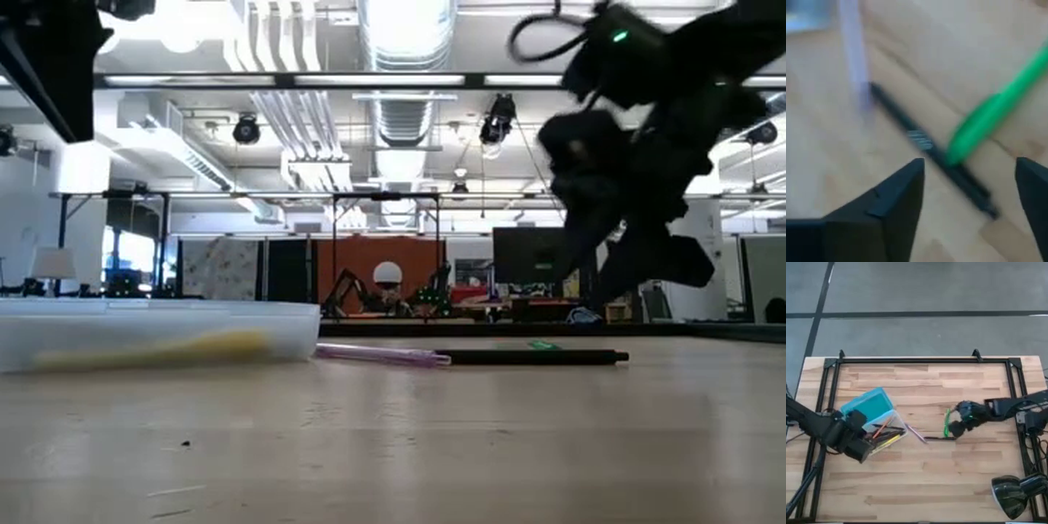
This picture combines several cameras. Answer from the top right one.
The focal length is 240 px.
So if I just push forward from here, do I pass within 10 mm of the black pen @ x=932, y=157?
No.
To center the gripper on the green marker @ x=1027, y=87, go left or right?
right
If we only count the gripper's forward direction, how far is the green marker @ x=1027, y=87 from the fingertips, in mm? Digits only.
40
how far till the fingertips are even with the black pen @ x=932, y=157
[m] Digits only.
0.055
